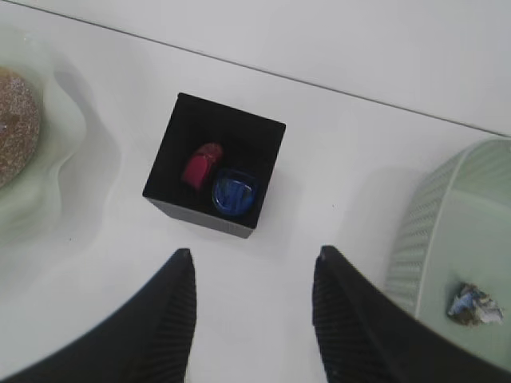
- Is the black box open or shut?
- Open at the top.
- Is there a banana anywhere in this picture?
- No, there isn't.
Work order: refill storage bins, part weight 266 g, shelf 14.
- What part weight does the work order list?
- The work order lists a part weight of 266 g.
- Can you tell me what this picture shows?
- A dark gripper reaches over a white surface with a black box holding a red item and a blue item, between a pale bowl with something brown in it and a pale green container with a small crumpled-looking item inside.
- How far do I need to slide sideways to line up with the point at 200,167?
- Left 0.035 meters
